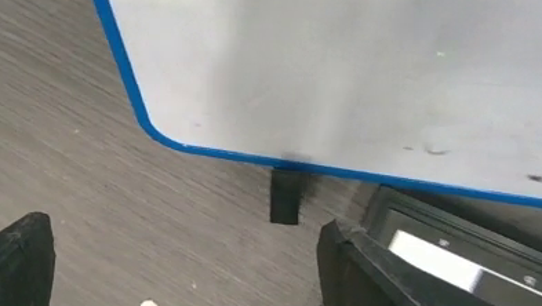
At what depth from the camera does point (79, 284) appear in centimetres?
30.6

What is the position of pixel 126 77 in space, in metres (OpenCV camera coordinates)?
(-0.057, -0.030, 0.230)

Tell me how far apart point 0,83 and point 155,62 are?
13.1 centimetres

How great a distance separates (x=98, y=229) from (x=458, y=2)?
8.18 inches

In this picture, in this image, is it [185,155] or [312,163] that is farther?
[185,155]

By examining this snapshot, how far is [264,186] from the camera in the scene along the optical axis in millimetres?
287

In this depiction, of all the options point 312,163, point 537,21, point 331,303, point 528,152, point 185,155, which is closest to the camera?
point 331,303

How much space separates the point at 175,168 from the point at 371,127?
10.8 centimetres

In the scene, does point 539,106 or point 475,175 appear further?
point 475,175

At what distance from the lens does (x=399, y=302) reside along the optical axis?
0.310 ft

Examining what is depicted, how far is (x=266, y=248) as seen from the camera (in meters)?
0.290

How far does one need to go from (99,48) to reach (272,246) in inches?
5.11

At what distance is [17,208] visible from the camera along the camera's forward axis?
1.010ft

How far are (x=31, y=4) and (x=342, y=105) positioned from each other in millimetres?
178

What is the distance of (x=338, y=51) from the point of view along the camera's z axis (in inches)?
7.77

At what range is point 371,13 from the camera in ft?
0.593

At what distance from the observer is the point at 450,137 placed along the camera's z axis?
0.224 meters

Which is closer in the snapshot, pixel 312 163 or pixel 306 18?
pixel 306 18

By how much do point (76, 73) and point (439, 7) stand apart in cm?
18.9

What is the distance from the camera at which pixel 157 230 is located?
297 mm

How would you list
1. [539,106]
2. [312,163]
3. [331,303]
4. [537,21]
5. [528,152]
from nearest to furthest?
[331,303] → [537,21] → [539,106] → [528,152] → [312,163]

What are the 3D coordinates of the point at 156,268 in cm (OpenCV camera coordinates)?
(-5.9, 5.9, 29.9)

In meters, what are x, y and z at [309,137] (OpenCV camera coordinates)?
(0.014, -0.006, 0.240)
